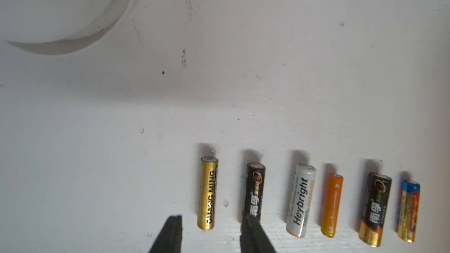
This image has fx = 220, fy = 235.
Please check if the fingers are aligned to the pale grey battery at pixel (305,171) within 0.05 m. True or false?
false
Please check if the fingers are aligned to the gold battery at pixel (208,160) within 0.04 m. True or false?
true
Forward gap along the approach axis between gripper tips and the pale grey battery at pixel (305,171)?
The remaining forward travel before the fingers are even with the pale grey battery at pixel (305,171) is 0.058 m.
how far in front of the tool tip is the gold battery at pixel (208,160), along the approach
Measured along the approach axis, the fingertips are short of the gold battery at pixel (208,160) by 0.063 m.
